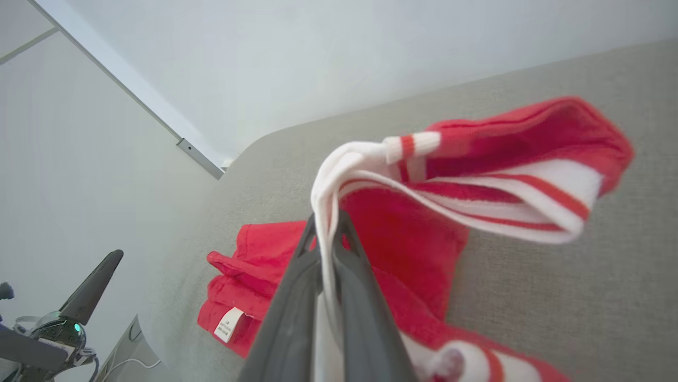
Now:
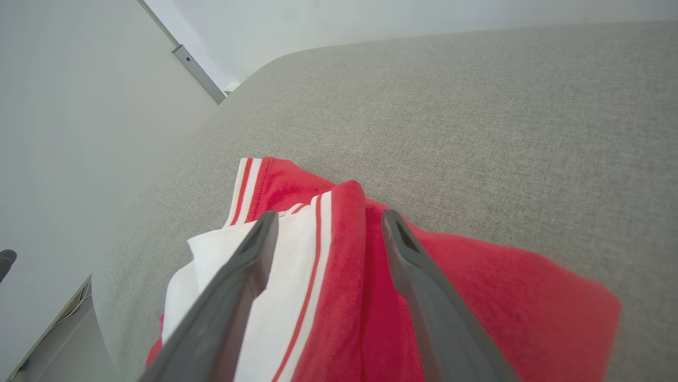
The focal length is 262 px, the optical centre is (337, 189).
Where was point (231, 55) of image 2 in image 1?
[223, 137]
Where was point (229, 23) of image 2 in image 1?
[217, 115]
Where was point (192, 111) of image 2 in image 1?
[198, 188]
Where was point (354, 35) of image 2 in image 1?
[306, 105]
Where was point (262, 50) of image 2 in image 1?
[246, 129]
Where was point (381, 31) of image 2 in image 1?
[323, 99]
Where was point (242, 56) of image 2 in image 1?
[232, 136]
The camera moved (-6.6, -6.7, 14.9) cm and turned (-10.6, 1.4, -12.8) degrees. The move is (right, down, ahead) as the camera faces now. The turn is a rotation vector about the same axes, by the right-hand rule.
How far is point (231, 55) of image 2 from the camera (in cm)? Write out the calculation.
In image 1: (223, 137)
Lens distortion: small
Corrected for the turn = (223, 137) rotated by (10.6, -1.4, 12.8) degrees = (229, 56)
Shift in x = 229 - 231 = -2 px, too small to triangulate
Depth: about 80.2 cm
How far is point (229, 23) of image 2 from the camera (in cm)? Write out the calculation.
In image 1: (217, 115)
Lens distortion: small
Corrected for the turn = (217, 115) rotated by (10.6, -1.4, 12.8) degrees = (226, 29)
Shift in y = 29 - 23 = 6 px, too small to triangulate
Depth: about 70.2 cm
